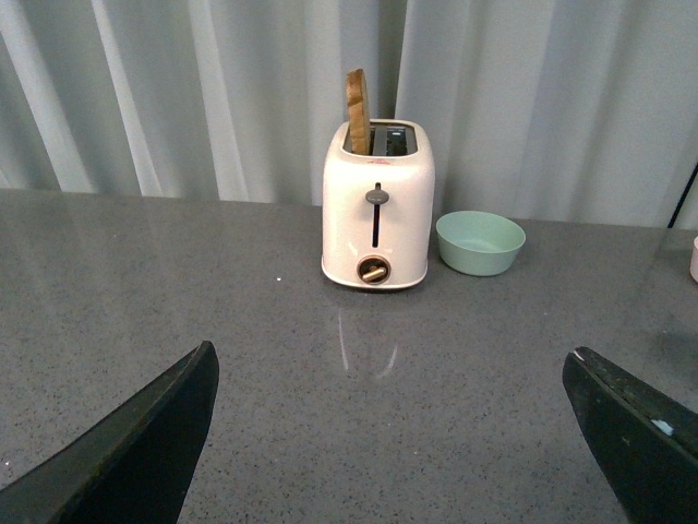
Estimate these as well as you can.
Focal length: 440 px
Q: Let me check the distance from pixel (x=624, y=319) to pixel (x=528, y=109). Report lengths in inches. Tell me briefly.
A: Estimated: 12.6 inches.
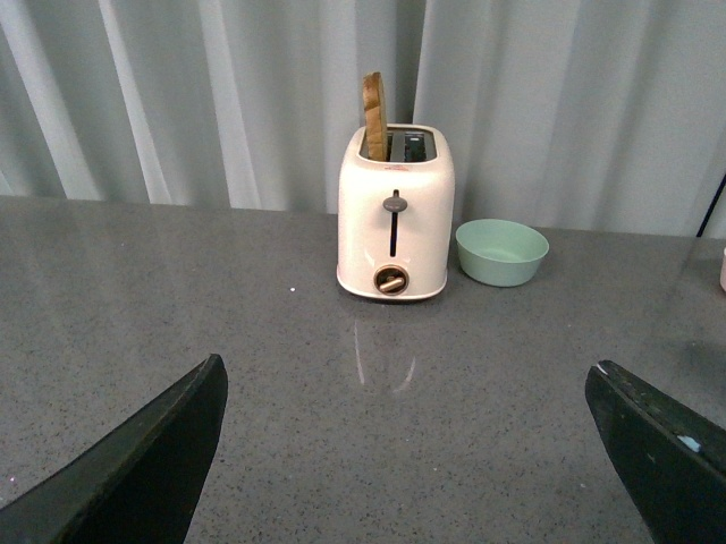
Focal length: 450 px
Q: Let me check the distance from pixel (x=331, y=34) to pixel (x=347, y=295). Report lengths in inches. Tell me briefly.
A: Estimated: 14.1 inches.
